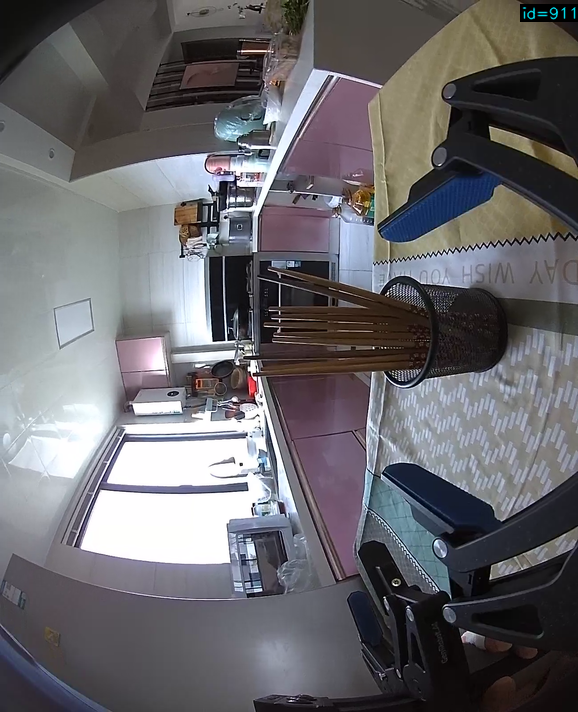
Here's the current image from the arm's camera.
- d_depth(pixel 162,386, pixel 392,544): 2.24 meters
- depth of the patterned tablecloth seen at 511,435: 0.19 meters
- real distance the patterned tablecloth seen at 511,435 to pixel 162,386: 2.99 meters
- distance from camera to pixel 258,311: 2.37 meters
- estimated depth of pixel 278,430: 1.29 meters
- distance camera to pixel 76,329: 1.58 meters
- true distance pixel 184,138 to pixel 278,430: 1.89 meters
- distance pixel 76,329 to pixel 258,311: 1.61 meters
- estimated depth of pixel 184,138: 1.22 meters
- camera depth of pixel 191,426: 2.32 meters
